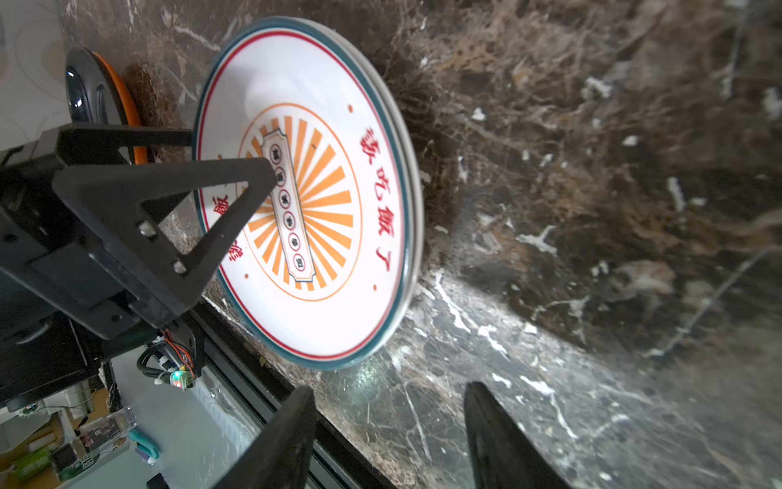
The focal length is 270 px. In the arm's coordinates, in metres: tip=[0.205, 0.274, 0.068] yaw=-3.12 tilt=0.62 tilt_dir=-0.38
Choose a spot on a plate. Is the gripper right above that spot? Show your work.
Plate: pixel (319, 267)
Spot straight below the gripper: (448, 324)
Error right in the picture ≈ -0.074 m
Error up in the picture ≈ 0.020 m
Picture right, in the arm's axes = (cos(yaw), sin(yaw)) = (cos(-3.12), sin(-3.12)) = (-1.000, -0.022)
Picture up, in the arm's axes = (-sin(yaw), cos(yaw)) = (0.022, -1.000)
Move = error right × picture right + error up × picture up = -0.074 × (-1.000, -0.022) + 0.020 × (0.022, -1.000) = (0.074, -0.018) m
Target = tip + move = (0.205, 0.274) + (0.074, -0.018) = (0.279, 0.256) m
Distance to move = √(0.074² + (-0.018)²) = 0.076 m
Lined up (within 0.02 m)? 0.076 ≥ 0.02, so no
